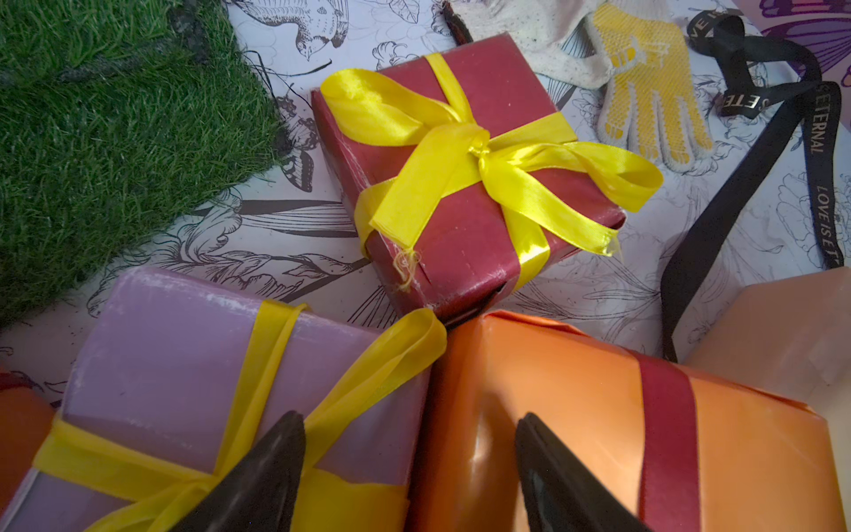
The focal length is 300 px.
To reach the shiny yellow ribbon located at [460, 156], the hand has to go right.
Aligning the TCP with the black ribbon located at [740, 184] requires a shift to the right.
In this image, the dark red box located at [483, 73] sits on the gripper's right.
To center on the glove located at [649, 101], the arm must translate right.
The forward offset of the black ribbon located at [740, 184] from the gripper's fingertips along the tool axis is 23.1 cm.
